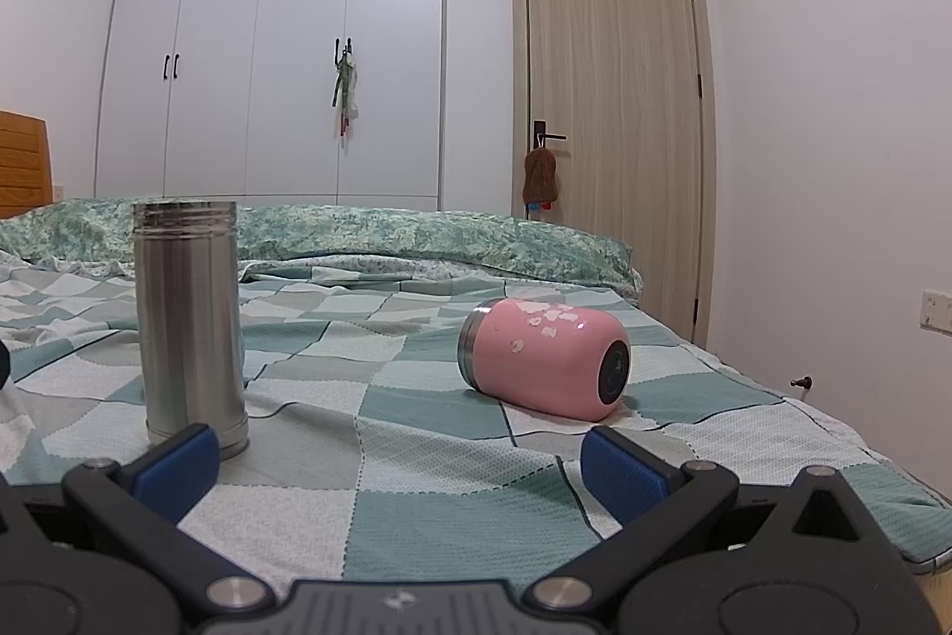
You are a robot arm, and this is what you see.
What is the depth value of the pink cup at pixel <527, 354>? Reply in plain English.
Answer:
From the viewpoint of this photo, the pink cup at pixel <527, 354> is 0.358 m away.
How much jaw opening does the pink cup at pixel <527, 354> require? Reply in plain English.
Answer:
The width across the pink cup at pixel <527, 354> works out to 0.072 m.
